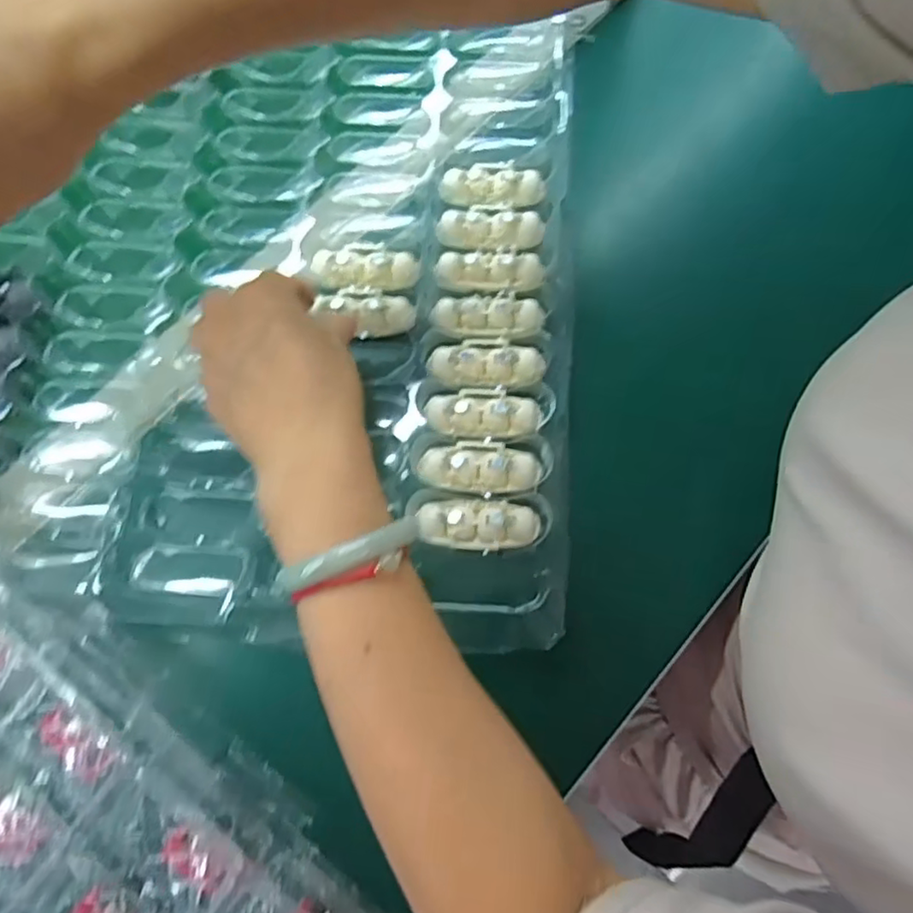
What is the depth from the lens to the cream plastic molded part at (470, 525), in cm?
33.1
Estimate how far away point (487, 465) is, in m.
0.338
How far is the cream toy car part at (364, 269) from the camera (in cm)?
38.3
